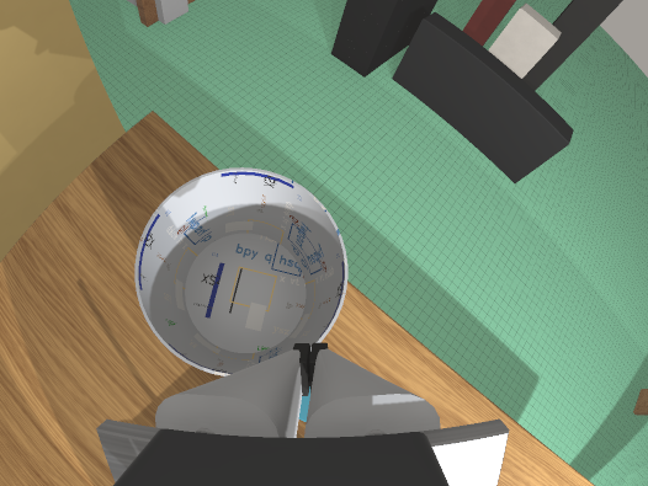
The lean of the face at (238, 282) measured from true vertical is 90°.
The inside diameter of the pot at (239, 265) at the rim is 122 mm.
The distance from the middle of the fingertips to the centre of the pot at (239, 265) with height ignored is 60 mm.
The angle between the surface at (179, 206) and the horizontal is 88°.
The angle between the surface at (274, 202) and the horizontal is 85°.
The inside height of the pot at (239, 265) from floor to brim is 89 mm.
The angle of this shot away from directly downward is 21°.
